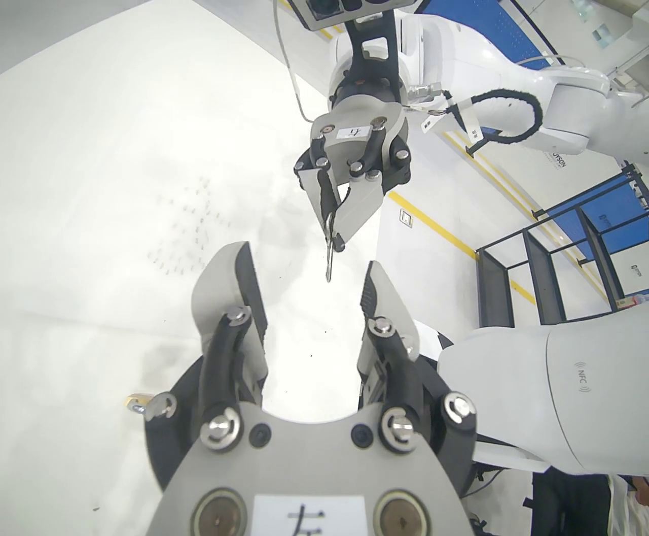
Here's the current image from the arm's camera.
From the camera's point of view, how much farther is the surface at 262,84 than the surface at 307,229 (inches)? Digits only. -> 2.6
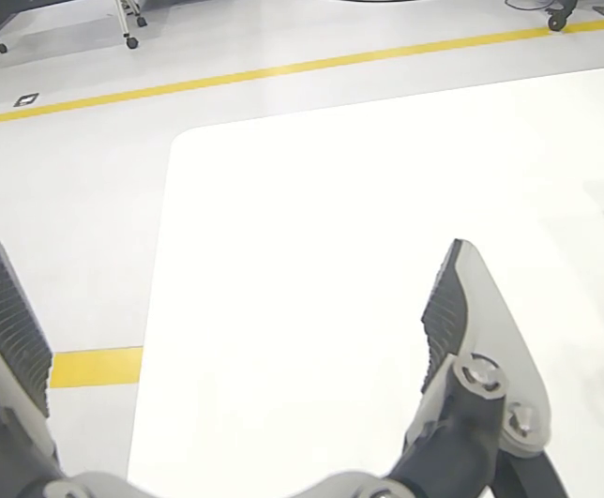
From the camera's point of view, how much farther is the surface at 45,272 than the surface at 378,107 (inches)? Digits only. -> 34.3
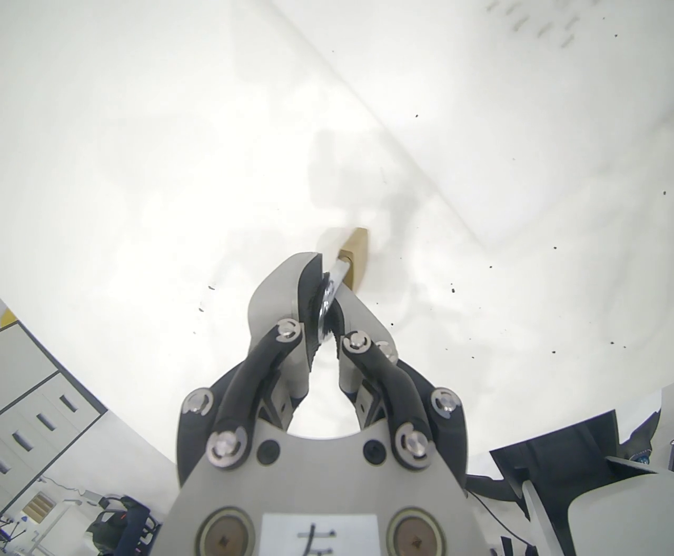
From the camera's point of view, how much farther is the white table @ 158,131 than the silver key @ 330,288 (inches)? Digits only. -> 1.3
